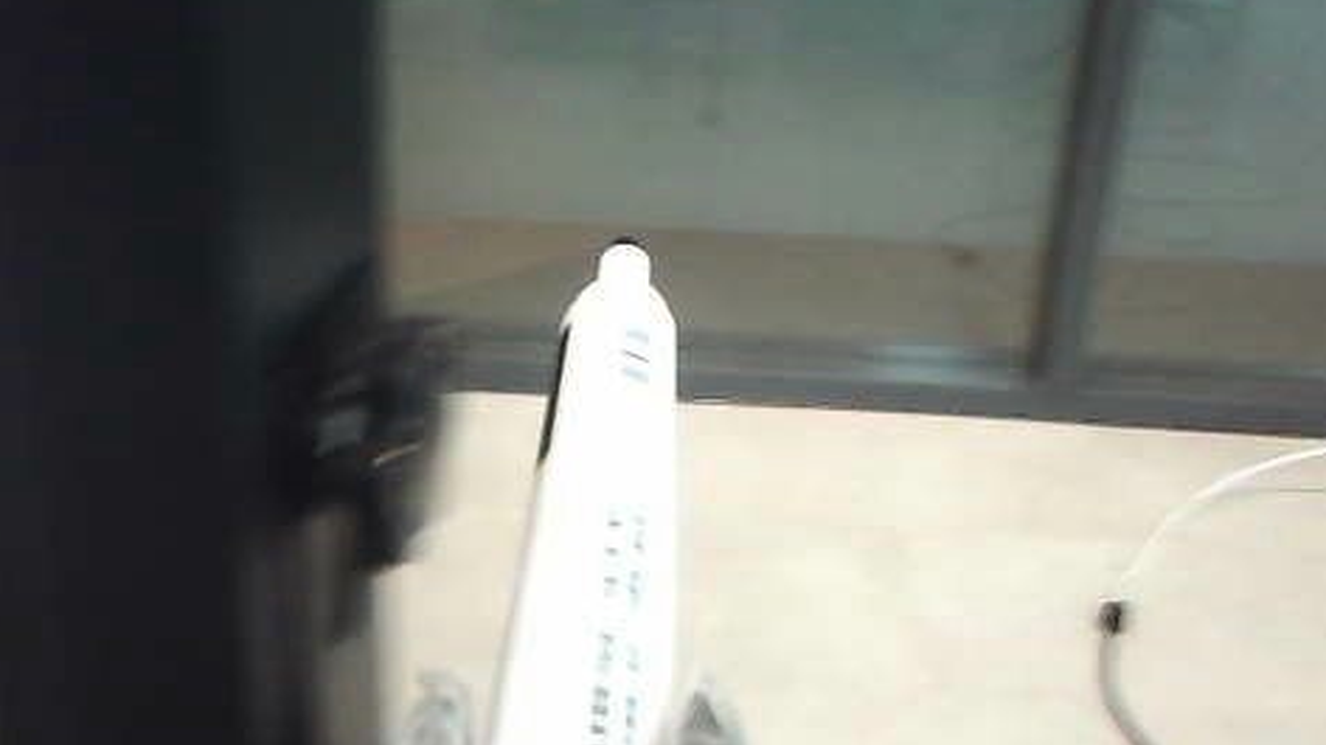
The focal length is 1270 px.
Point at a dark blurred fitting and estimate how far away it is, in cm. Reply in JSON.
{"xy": [349, 431], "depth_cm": 11.7}
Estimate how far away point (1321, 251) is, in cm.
184.0
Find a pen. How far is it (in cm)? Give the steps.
Position in the image: (596, 543)
Edges: (520, 570), (679, 591)
Apparent size = √((679 − 520)² + (591 − 570)²) = 160 px
Real size ≈ 1.4 cm
Depth = focal length × real size ÷ apparent size = 1270 × 1.4 ÷ 160 = 11.1 cm
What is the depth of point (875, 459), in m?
1.781
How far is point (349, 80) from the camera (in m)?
0.122
